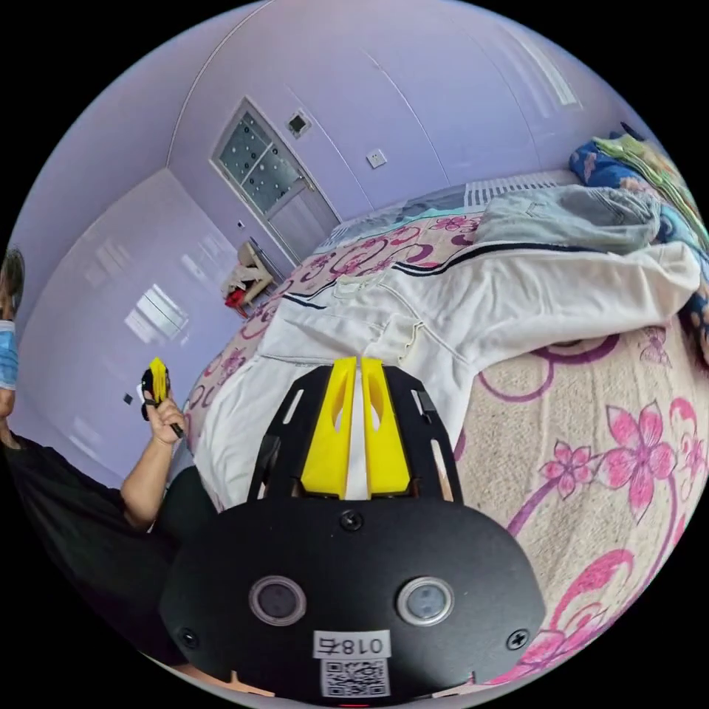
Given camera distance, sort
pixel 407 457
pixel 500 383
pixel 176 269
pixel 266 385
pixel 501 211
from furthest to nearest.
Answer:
pixel 176 269, pixel 266 385, pixel 501 211, pixel 500 383, pixel 407 457

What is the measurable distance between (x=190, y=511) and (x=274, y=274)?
100.50 inches

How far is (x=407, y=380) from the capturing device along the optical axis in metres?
0.098

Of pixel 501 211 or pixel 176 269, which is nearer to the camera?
pixel 501 211

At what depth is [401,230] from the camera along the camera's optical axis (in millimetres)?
723

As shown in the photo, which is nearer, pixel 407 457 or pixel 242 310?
pixel 407 457

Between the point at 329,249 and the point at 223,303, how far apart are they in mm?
2077

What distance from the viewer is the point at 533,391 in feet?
0.605

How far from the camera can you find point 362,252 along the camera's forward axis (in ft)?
2.478

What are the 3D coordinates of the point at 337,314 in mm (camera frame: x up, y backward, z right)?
(110, -482, -37)

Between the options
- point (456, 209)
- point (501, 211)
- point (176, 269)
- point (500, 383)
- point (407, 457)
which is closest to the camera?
point (407, 457)

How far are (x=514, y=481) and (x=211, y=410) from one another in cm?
67.2

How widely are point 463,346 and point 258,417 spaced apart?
0.405m

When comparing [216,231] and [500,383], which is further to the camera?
[216,231]

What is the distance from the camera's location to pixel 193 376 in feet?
7.050

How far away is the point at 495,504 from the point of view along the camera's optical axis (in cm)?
14.4

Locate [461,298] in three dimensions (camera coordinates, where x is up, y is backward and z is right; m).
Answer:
(0.095, -0.284, 0.165)

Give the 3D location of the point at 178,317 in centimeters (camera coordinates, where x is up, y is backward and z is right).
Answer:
(54.1, -200.3, -214.0)

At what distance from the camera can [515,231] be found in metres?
0.229

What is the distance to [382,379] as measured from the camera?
3.98 inches

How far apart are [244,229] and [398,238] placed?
7.592ft

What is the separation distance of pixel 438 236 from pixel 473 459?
602 millimetres

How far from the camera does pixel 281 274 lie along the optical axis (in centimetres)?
237.2
